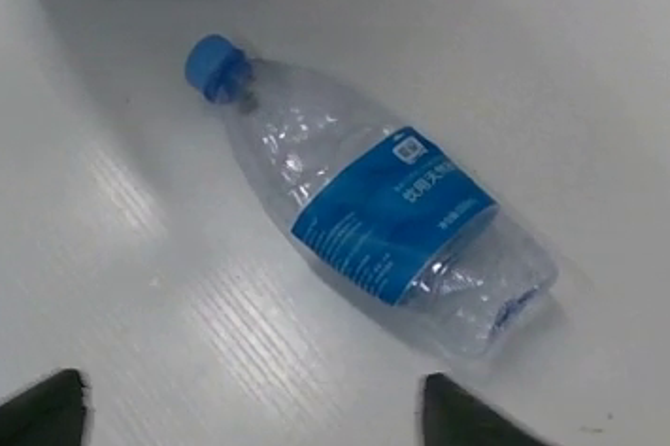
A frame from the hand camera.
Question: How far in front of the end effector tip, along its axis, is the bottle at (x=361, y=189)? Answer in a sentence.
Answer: Projected onto the approach axis, the distance from the fingertips to the bottle at (x=361, y=189) comes to 7.2 inches.

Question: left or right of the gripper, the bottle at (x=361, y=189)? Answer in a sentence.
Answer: For alignment with the bottle at (x=361, y=189), the direction of travel is right.

